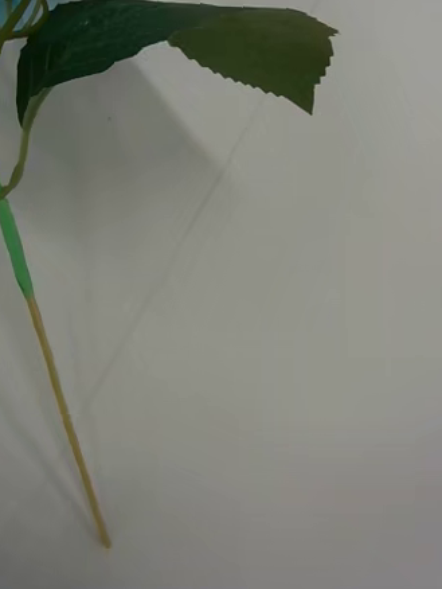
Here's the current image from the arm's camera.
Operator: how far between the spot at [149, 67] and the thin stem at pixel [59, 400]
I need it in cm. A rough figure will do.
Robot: 14
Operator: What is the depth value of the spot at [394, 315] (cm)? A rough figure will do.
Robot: 31
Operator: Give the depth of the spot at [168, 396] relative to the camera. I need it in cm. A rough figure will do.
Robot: 24
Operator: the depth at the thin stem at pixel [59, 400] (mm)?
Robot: 215
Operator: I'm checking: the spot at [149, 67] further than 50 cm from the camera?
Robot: No
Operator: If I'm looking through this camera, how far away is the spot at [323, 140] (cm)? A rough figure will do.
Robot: 26
